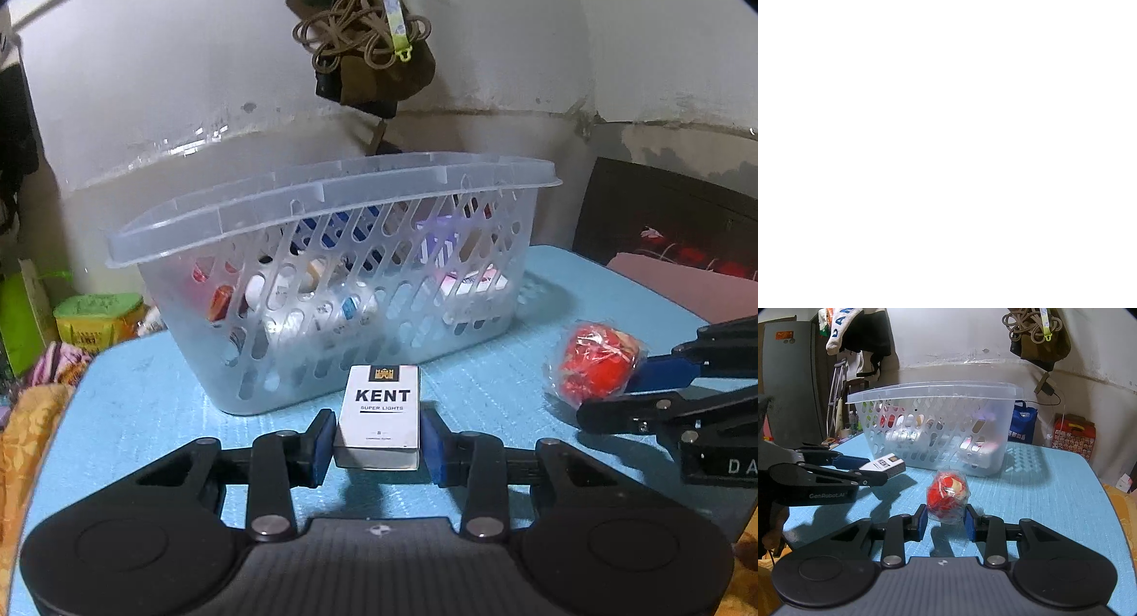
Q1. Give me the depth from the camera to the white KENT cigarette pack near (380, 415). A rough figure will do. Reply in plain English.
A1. Depth: 6 inches.

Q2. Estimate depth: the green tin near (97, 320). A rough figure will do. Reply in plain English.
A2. It's roughly 29 inches from the lens.

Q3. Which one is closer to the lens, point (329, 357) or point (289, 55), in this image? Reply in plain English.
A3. Point (329, 357), by the look of it.

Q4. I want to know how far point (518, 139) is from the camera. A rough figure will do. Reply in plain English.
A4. Around 41 inches.

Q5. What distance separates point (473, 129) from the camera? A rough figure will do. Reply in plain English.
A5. It's 39 inches away.

